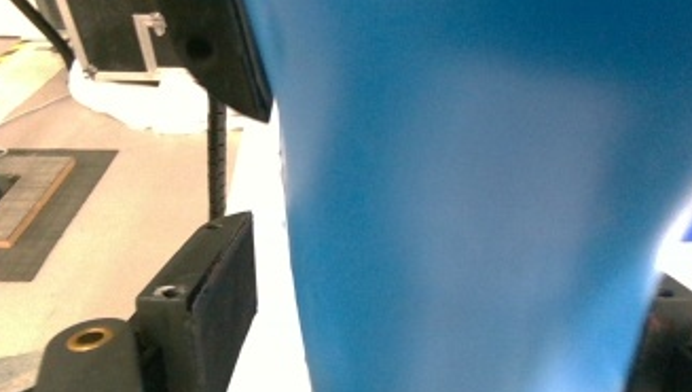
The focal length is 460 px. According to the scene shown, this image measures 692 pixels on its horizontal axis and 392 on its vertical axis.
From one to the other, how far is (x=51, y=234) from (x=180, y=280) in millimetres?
1472

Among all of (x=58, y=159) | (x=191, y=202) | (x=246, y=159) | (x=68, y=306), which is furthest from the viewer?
(x=58, y=159)

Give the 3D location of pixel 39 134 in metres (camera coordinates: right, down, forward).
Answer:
(-1.155, -0.230, 1.745)

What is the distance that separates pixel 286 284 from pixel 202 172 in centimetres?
134.7

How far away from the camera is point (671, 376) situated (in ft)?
0.222

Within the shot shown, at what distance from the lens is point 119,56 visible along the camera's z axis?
6.450 ft

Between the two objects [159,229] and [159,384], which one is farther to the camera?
[159,229]

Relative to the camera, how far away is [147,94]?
6.217 ft

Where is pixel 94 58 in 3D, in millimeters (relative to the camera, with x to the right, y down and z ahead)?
(-1061, -578, 1967)

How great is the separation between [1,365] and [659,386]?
42.9cm

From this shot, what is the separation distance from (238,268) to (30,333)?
121.3 centimetres

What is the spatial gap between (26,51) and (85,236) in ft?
5.459

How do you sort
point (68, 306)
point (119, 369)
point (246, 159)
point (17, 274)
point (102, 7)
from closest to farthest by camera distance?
point (119, 369)
point (246, 159)
point (68, 306)
point (17, 274)
point (102, 7)

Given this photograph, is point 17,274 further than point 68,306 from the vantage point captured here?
Yes

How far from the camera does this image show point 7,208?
135.3cm

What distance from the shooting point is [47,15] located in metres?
2.248

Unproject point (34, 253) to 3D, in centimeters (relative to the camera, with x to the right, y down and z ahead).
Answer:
(-84.2, 15.5, 123.9)

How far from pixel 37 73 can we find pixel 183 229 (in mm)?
1481

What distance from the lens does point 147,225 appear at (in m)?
1.338

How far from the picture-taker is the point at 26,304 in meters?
1.101

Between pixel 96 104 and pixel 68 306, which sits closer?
pixel 68 306

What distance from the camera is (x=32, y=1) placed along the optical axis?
7.320ft

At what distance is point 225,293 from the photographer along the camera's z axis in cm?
8.3
